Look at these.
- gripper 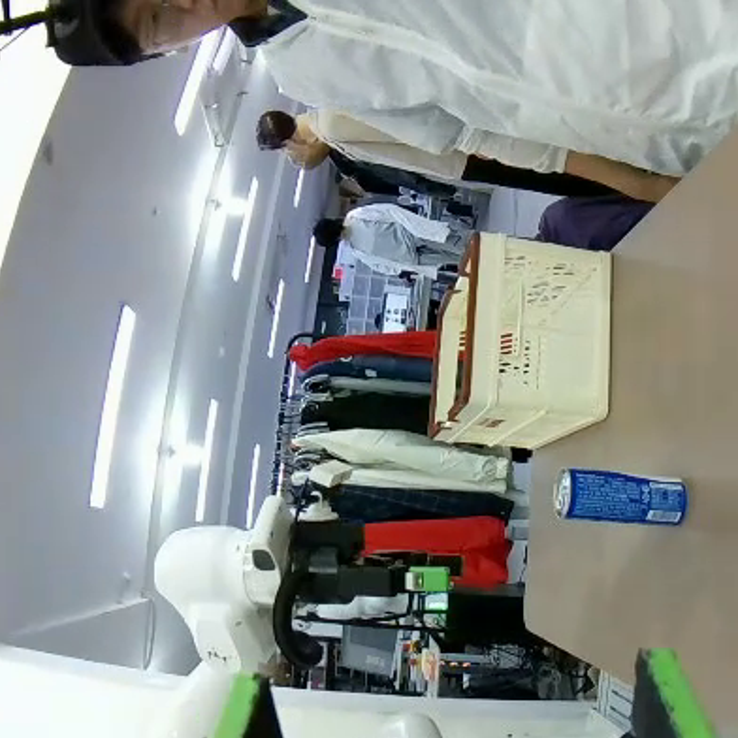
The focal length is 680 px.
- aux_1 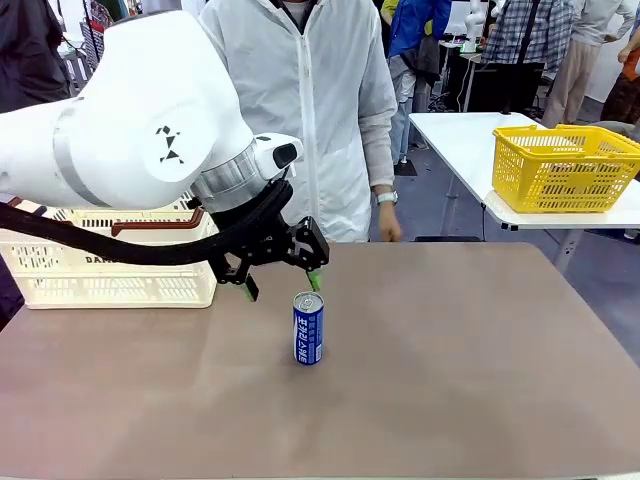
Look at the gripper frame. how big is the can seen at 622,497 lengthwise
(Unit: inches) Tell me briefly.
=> That's around 5.5 inches.
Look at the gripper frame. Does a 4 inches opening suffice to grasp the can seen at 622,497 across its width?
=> Yes
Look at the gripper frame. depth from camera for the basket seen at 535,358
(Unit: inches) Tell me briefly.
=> I'd say 35.8 inches.
